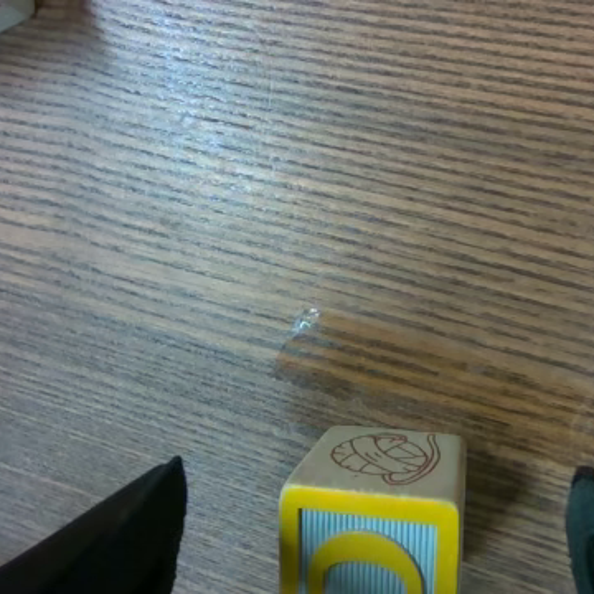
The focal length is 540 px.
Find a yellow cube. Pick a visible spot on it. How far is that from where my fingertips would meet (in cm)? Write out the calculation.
Where the fingertips would meet: at (375, 491), depth ≈ 9.5 cm
Yellow cube: at (372, 502), depth ≈ 8.2 cm
Forward = object depth − fingertip depth = 8.2 − 9.5 = -1.3 cm
Right of the fingertips ≈ 0.0 cm
Down from the fingertips ≈ -0.3 cm
Straight-line distance = √(forward² + right² + down²) = √((-1.3)² + 0.0² + (-0.3)²) = 1.3 cm
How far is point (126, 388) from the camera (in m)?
0.126
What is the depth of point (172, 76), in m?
0.116
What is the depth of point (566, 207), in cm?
10.2
